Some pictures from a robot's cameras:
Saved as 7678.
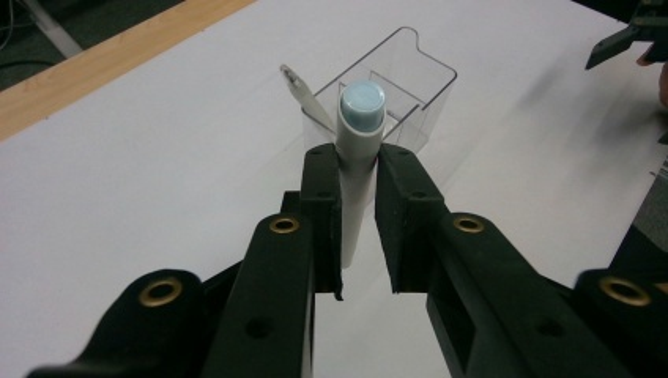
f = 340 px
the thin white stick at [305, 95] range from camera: 23 cm
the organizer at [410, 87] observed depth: 32 cm
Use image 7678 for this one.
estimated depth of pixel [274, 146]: 35 cm
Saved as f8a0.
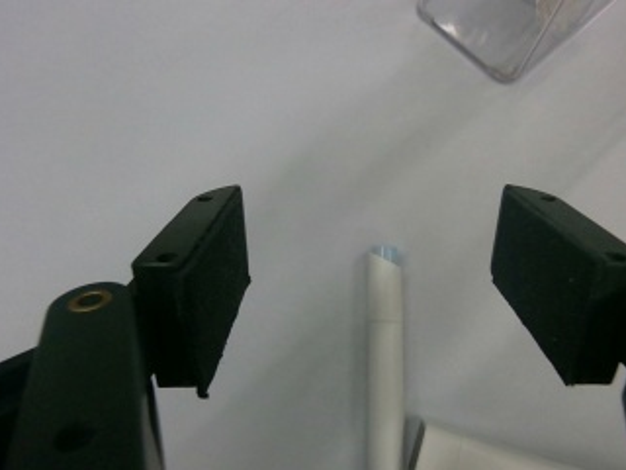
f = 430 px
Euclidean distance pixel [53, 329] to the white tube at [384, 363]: 11 cm
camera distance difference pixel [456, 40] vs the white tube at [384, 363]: 4 cm
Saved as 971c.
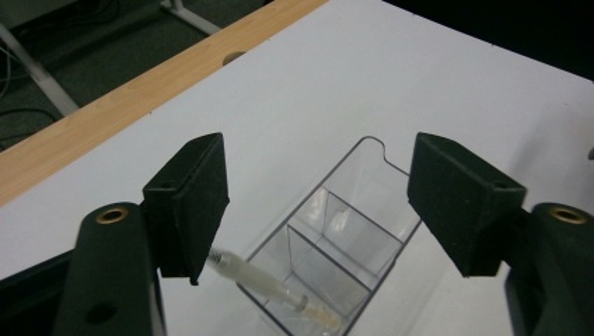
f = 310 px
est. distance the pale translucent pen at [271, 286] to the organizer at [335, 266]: 11 cm
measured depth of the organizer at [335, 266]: 26 cm
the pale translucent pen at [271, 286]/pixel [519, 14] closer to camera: the pale translucent pen at [271, 286]
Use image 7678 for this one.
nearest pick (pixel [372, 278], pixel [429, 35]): pixel [372, 278]
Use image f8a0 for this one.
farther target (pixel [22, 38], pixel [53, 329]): pixel [22, 38]
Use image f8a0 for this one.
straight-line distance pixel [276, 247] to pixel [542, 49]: 15 cm
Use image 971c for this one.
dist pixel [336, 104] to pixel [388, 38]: 16 cm
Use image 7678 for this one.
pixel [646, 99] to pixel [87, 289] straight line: 60 cm
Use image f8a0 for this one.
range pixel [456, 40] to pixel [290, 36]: 8 cm
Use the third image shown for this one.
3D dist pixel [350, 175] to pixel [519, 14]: 54 cm
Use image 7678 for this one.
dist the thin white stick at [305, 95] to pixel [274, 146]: 13 cm
